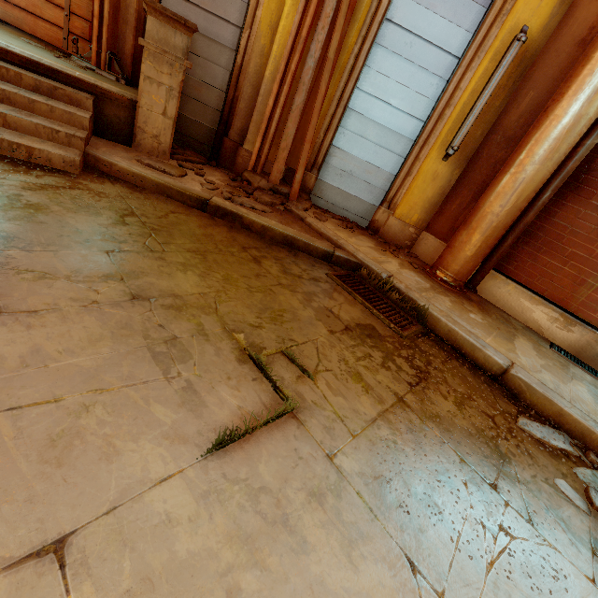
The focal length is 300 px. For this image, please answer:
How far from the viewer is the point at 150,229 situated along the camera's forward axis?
2635 mm

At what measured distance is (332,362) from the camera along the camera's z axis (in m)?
2.13

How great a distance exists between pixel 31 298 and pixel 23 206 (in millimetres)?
1083

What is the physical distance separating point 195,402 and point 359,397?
3.37 feet

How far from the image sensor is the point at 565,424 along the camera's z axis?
8.45ft

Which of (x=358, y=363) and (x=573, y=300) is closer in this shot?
(x=358, y=363)

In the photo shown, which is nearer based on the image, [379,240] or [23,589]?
[23,589]

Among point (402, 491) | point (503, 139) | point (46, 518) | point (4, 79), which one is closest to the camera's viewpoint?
point (46, 518)

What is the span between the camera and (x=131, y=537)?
0.96 meters

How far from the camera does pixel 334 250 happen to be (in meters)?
3.70

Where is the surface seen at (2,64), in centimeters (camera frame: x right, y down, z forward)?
(-293, -231, 295)

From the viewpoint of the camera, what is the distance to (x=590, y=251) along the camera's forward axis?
3.79 m

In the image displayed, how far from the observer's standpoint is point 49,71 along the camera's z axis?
321 cm

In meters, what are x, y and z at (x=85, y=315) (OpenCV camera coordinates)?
(-1.14, 0.09, 1.60)

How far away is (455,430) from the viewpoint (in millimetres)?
2061

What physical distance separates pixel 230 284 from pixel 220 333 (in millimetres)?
615

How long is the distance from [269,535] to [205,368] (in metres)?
0.83

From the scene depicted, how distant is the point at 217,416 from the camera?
4.70ft

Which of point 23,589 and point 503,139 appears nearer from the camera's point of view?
point 23,589

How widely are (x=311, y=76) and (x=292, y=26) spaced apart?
1.81 ft

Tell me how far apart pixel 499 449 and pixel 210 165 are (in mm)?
5043

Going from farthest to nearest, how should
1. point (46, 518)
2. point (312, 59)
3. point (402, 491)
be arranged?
point (312, 59) → point (402, 491) → point (46, 518)

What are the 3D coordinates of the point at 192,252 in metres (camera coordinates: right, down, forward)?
(-0.93, -0.40, 2.59)
